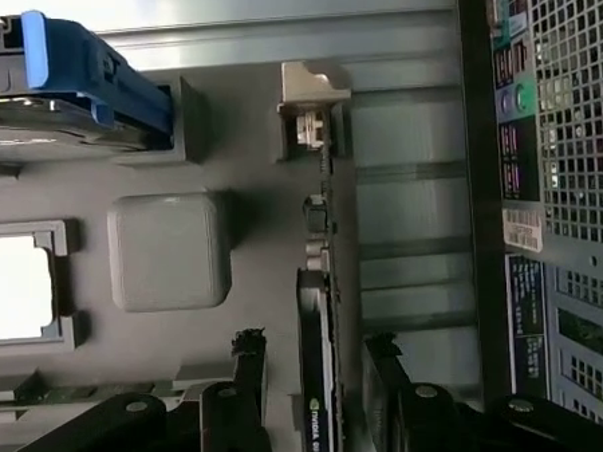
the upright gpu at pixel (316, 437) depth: 21 cm
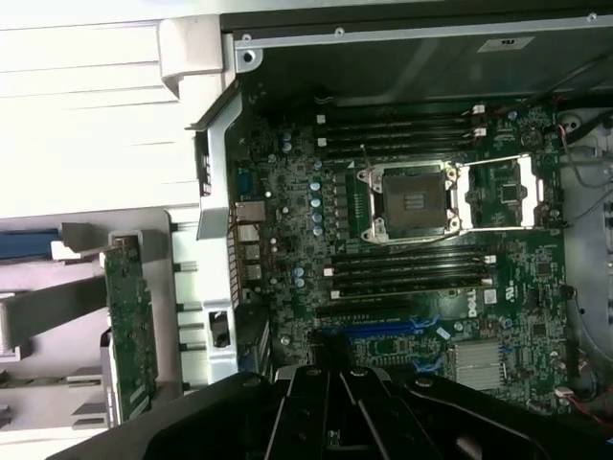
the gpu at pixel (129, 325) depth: 31 cm
